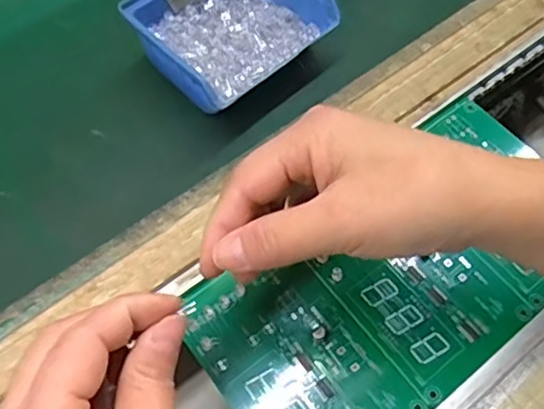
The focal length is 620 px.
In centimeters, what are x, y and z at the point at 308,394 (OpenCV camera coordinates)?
(1.8, 9.3, 30.5)

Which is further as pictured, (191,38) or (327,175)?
(191,38)

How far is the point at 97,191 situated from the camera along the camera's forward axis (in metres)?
0.377

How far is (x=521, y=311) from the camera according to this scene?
12.55 inches

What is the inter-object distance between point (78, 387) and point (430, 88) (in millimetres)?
272

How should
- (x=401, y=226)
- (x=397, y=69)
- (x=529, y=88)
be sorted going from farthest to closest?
(x=529, y=88) > (x=397, y=69) > (x=401, y=226)

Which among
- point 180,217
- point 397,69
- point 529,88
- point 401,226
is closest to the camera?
point 401,226

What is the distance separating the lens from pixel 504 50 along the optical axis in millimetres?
396

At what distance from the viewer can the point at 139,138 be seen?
1.270 feet

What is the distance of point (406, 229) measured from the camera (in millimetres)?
233

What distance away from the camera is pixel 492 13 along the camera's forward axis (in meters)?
0.408

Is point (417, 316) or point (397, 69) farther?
point (397, 69)

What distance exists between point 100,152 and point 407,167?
219 mm

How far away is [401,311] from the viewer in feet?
1.057

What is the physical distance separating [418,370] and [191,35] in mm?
244

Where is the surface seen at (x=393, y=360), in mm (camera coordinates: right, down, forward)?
(61, 78, 310)

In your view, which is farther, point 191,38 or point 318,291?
point 191,38

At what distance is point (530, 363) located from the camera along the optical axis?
0.967 feet

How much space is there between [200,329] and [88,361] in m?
0.107

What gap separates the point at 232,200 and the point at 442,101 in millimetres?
183

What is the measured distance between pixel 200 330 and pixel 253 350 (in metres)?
0.030

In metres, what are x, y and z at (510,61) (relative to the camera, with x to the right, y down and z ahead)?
(0.160, -0.096, 0.403)

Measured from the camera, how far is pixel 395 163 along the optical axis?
23.5 cm
